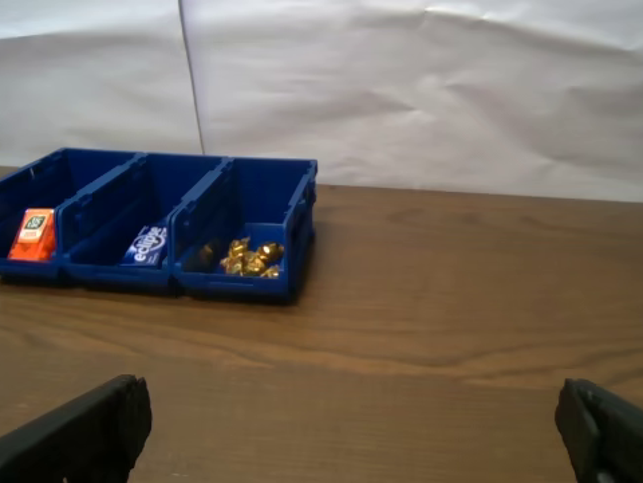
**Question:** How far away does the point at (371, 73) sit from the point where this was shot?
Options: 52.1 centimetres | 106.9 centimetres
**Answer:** 52.1 centimetres

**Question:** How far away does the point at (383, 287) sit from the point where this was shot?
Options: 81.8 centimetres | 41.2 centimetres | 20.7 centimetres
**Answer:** 41.2 centimetres

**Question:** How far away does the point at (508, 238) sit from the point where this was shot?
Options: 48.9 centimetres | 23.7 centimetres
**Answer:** 48.9 centimetres

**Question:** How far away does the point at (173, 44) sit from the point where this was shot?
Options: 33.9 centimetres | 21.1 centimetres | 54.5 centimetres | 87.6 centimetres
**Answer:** 54.5 centimetres

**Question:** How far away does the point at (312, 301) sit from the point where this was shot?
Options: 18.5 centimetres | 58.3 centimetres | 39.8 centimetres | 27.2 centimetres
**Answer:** 39.8 centimetres

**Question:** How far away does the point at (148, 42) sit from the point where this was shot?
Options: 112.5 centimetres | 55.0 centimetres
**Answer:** 55.0 centimetres

